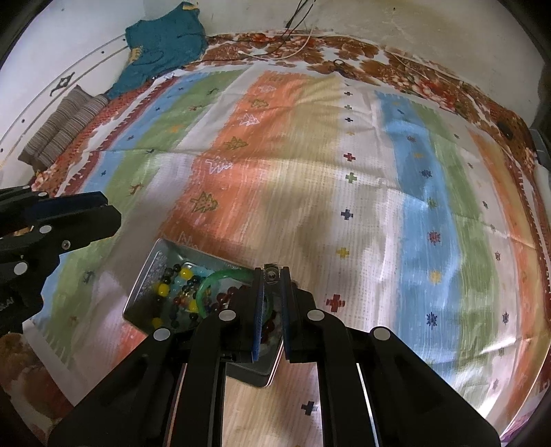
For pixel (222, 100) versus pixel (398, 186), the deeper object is pixel (222, 100).
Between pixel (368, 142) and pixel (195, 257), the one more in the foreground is pixel (195, 257).
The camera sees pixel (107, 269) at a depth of 21.7 cm.
